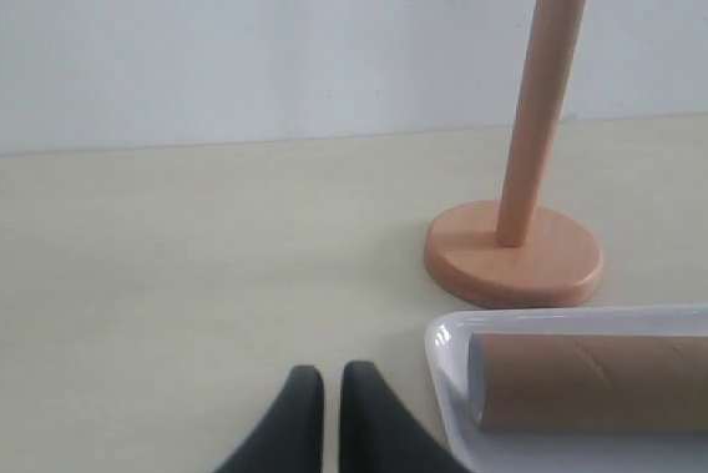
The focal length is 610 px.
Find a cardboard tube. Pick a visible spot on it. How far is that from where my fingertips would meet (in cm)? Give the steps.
Where the fingertips would meet: pixel (340, 435), depth ≈ 12.0 cm
Cardboard tube: pixel (601, 383), depth ≈ 30.5 cm
Forward = object depth − fingertip depth = 30.5 − 12.0 = 18.5 cm
Right of the fingertips ≈ 13.1 cm
Down from the fingertips ≈ 2.3 cm
Total distance = √(forward² + right² + down²) = √(18.5² + 13.1² + 2.3²) = 22.8 cm
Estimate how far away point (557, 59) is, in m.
0.37
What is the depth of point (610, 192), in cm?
56.2
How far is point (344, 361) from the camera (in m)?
0.38
